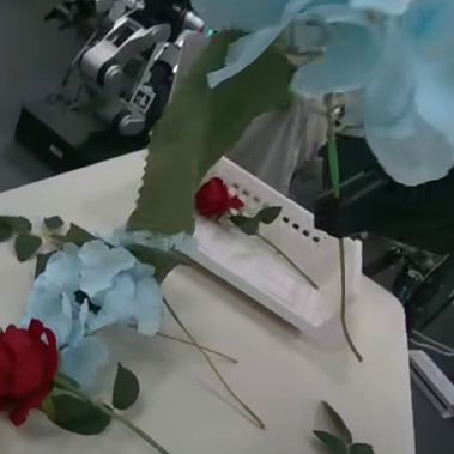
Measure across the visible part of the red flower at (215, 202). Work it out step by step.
Real span ≈ 7.4 cm
Endpoints: (201, 216), (228, 190)
Span in pixels = √((228 - 201)² + (216 - 190)²) = 37 px
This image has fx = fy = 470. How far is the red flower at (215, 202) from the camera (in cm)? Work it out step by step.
Distance from the camera = focal length × real span / span in pixels = 470 × 7.4 / 37 = 94.0 cm
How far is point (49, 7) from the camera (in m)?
4.673
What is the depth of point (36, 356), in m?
0.408
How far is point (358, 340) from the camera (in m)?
0.890
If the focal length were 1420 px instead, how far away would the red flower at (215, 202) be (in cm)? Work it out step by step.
Distance from the camera = focal length × real span / span in pixels = 1420 × 7.4 / 37 = 284.0 cm
